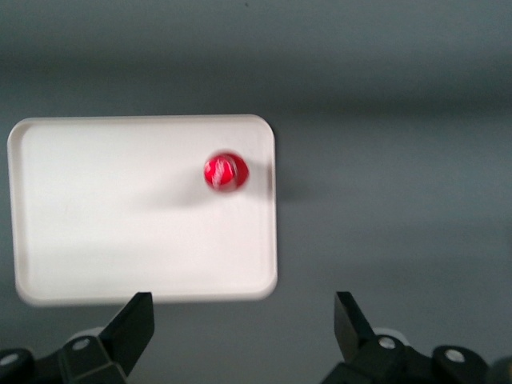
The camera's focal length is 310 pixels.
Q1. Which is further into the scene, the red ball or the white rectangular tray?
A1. the white rectangular tray

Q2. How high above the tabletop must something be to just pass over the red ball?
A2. approximately 7.2 centimeters

